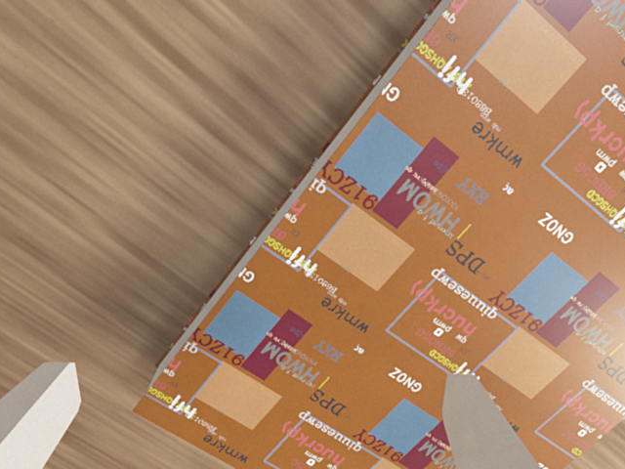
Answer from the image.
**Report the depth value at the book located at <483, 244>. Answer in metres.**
0.183 meters

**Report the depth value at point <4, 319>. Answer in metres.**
0.235 meters

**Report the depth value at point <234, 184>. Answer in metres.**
0.210 meters

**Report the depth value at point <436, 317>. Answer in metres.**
0.195 meters

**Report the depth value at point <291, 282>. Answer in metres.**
0.190 meters

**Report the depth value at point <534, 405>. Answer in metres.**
0.209 meters

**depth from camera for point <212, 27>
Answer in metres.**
0.188 meters

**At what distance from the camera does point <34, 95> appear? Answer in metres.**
0.198 meters

